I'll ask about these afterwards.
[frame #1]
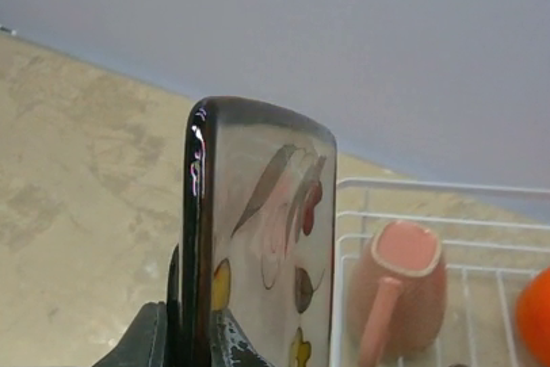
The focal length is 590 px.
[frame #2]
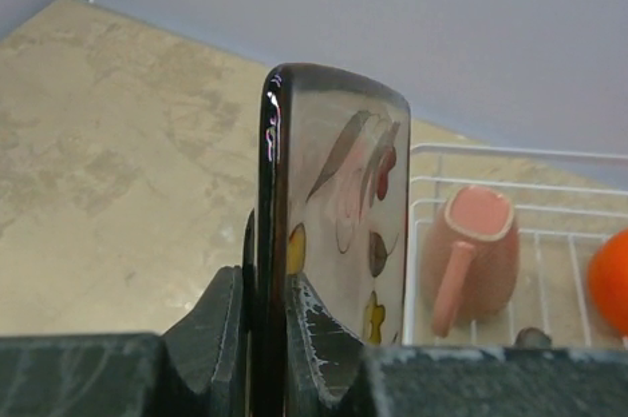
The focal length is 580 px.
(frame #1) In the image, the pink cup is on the right.
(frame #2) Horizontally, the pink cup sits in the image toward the right.
